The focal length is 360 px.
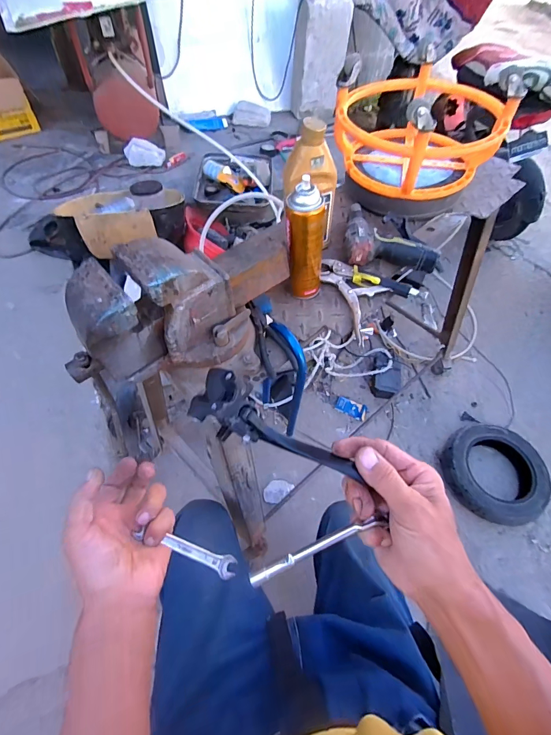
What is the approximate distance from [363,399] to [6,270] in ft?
4.012

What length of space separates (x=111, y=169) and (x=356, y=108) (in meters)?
1.696

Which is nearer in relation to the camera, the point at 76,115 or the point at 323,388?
the point at 323,388

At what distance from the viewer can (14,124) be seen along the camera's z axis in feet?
4.619

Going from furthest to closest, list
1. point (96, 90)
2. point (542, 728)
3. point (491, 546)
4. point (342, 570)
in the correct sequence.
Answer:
point (96, 90) → point (491, 546) → point (342, 570) → point (542, 728)

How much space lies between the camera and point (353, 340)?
143.1 centimetres

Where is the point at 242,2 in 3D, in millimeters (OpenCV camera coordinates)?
(-132, -1473, 1452)

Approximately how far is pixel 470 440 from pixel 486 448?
0.128 meters

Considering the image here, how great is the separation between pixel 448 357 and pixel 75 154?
1628 mm

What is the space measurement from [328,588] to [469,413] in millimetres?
915

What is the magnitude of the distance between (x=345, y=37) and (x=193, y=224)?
1000mm

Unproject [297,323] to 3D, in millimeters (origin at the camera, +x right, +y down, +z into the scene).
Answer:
(38, -76, 624)

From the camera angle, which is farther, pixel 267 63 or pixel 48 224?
pixel 267 63

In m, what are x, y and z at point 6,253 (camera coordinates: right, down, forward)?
(-0.832, -0.353, 1.114)

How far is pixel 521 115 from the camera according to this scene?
51.74 inches

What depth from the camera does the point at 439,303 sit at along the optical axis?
5.000 ft

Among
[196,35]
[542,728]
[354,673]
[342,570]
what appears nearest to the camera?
[542,728]

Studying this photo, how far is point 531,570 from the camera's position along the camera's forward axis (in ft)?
3.378

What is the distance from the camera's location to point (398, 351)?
1.425 meters

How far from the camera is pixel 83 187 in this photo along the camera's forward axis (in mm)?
1310

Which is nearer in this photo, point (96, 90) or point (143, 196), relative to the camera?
point (143, 196)

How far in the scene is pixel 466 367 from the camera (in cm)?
136.7

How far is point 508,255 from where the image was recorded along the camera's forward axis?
169.6 cm
